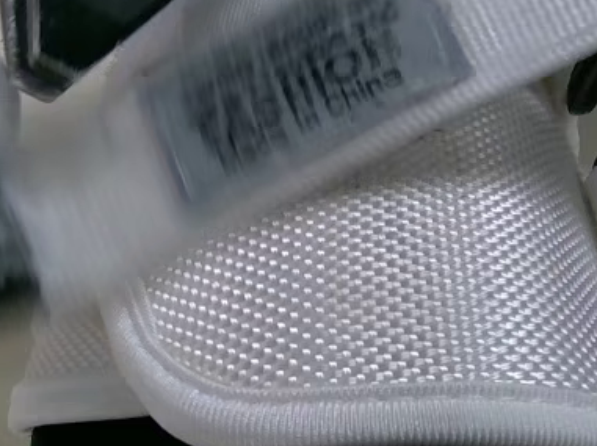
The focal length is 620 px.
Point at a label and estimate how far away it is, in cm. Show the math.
Location: (254, 107)
Endpoints: (168, 152), (441, 12)
Span in the image = sqrt((441 - 168)^2 + (152 - 12)^2) = 307 px
True span: about 3.7 cm
Depth = focal length * true span / span in the image = 620 * 3.7 / 307 = 7.5 cm
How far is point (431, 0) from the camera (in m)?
0.072
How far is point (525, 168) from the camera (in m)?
0.084
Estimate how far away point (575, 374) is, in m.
0.074
